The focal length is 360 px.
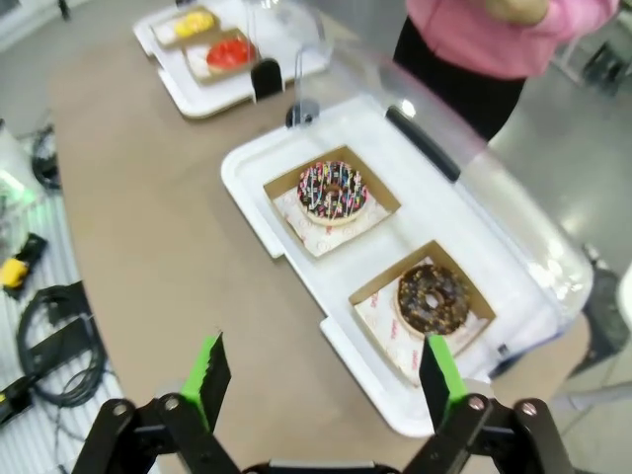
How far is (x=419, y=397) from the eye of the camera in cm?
37.5

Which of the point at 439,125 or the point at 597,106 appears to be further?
the point at 597,106

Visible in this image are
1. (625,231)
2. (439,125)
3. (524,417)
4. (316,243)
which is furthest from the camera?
(625,231)

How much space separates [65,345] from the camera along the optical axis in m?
0.520

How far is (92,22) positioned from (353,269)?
3241 mm

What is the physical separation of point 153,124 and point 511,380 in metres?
0.693

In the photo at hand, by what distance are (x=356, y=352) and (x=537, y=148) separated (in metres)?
2.078

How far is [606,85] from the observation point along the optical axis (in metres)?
2.337

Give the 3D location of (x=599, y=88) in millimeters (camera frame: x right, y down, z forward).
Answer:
(2572, -1426, 2280)

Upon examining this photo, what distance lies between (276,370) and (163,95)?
540mm

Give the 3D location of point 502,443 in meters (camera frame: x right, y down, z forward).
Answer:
(0.057, 0.061, 0.087)

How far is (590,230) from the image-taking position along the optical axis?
1621 millimetres

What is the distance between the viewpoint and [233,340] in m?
0.416

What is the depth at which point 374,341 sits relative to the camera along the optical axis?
0.408m

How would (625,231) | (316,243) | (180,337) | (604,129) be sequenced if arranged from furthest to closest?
1. (604,129)
2. (625,231)
3. (316,243)
4. (180,337)

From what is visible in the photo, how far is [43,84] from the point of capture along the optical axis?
1.812 metres

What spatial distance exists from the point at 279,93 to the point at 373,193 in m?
0.272

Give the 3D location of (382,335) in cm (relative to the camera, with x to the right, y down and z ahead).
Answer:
(7.9, 10.7, 41.4)

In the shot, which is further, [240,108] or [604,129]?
[604,129]

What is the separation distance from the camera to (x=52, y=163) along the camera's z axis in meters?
0.677

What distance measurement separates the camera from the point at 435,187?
20.50 inches

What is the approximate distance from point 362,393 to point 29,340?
624mm
